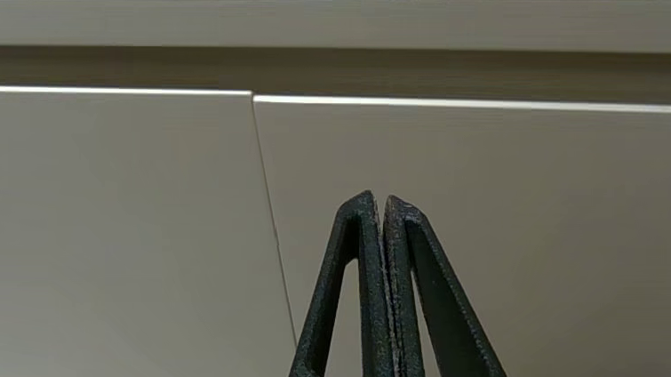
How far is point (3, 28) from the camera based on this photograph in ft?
0.980

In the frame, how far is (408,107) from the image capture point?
0.291 m

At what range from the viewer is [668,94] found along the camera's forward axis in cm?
27.7

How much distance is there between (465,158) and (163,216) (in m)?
0.189

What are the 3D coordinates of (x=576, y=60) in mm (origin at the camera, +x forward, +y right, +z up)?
(274, 113, 60)

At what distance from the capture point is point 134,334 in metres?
0.451

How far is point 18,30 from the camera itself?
29.8 centimetres

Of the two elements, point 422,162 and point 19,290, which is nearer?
point 422,162

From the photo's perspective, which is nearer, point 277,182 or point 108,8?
point 108,8

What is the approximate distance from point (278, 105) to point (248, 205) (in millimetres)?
74

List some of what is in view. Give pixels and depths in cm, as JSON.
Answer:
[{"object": "cabinet doors", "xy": [563, 303], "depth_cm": 36.3}]

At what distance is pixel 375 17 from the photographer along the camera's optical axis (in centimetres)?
26.7

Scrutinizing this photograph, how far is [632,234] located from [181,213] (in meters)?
0.265

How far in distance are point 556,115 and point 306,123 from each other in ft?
0.410

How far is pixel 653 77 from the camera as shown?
0.273 m

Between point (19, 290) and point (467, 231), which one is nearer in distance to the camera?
point (467, 231)

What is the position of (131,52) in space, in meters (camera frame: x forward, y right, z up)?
(0.306, -0.107, 0.070)

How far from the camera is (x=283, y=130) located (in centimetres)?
31.0
